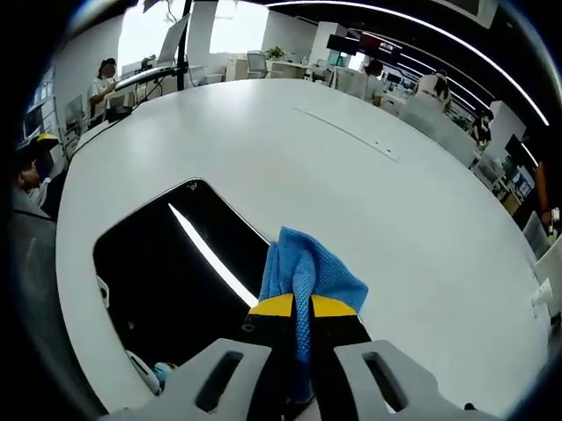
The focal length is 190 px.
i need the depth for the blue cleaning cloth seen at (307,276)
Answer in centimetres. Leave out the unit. 11.3
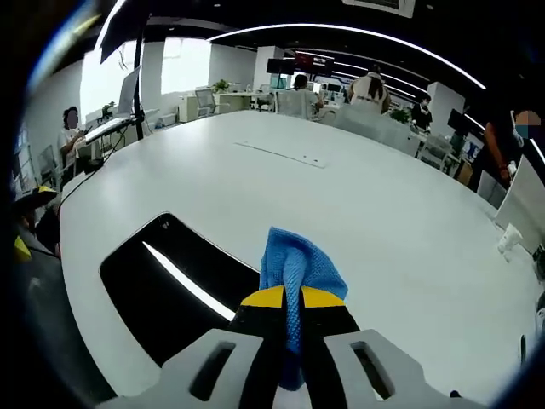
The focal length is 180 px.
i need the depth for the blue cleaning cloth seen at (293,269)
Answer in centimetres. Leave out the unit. 11.3
